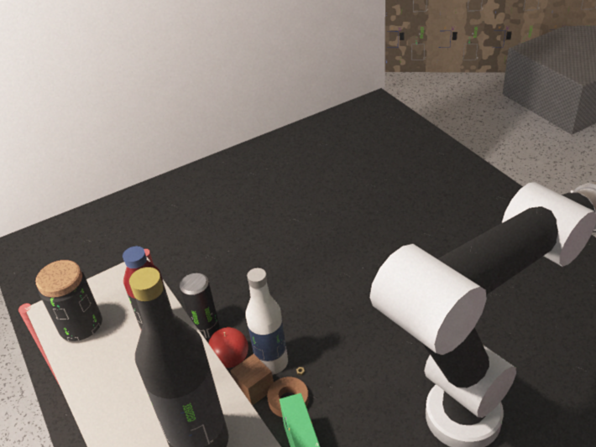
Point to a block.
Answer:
(253, 378)

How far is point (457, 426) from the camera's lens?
42.17 inches

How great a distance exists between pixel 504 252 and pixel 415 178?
74.9 cm

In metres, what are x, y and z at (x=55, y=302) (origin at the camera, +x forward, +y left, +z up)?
(0.935, 0.338, -0.110)

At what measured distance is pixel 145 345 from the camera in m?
0.702

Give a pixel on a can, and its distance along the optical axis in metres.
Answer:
(200,304), 1.224 metres

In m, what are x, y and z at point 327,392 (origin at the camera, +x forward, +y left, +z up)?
(1.180, -0.052, -0.297)

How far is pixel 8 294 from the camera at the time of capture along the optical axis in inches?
56.12

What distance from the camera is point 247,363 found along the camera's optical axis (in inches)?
46.32

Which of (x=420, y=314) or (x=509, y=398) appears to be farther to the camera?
(x=509, y=398)

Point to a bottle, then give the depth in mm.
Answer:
(265,324), 1125 mm

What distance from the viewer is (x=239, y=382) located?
1.156 metres

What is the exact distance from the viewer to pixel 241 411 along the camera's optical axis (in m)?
0.886

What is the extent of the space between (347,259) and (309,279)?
0.098 metres

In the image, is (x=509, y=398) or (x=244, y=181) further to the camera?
(x=244, y=181)

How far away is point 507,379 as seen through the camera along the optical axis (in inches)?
39.73

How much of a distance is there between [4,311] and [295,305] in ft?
5.044

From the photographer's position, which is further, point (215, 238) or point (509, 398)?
point (215, 238)

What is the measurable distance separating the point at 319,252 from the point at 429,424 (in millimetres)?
468

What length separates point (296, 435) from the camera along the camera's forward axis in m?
1.029
